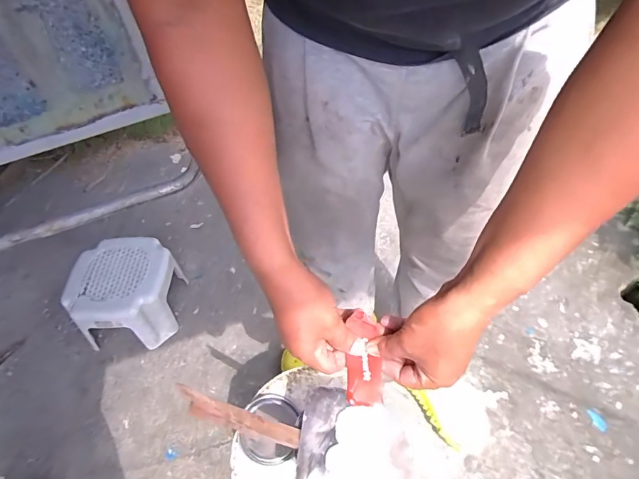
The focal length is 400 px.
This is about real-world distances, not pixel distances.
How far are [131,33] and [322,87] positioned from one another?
329 millimetres

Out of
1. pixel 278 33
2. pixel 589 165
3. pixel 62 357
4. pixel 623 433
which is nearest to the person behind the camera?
pixel 589 165

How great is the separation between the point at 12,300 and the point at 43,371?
0.360m

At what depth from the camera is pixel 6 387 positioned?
3.337 ft

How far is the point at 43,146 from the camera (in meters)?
0.651

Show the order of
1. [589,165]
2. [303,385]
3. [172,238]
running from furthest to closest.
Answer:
[172,238], [303,385], [589,165]

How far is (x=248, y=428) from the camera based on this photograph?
41.7 centimetres

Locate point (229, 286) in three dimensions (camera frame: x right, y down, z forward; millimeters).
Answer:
(-279, 144, 1228)

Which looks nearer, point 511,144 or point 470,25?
point 470,25

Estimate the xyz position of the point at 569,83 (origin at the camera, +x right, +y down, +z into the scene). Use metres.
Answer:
(0.188, -0.118, 0.321)

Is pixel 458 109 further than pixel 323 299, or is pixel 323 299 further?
pixel 458 109

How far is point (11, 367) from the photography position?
1.056 m

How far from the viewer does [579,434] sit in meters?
0.946

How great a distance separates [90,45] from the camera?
0.573 meters

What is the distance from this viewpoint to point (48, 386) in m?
1.018

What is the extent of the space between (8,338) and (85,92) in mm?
974

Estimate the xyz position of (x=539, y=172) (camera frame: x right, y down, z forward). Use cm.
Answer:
(16.9, -5.2, 32.6)

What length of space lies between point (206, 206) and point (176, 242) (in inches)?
7.50

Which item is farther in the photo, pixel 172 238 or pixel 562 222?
pixel 172 238

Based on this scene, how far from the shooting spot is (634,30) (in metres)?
0.278

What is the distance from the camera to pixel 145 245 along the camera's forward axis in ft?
3.651

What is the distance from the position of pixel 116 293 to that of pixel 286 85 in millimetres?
789

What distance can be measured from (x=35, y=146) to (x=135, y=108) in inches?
7.00
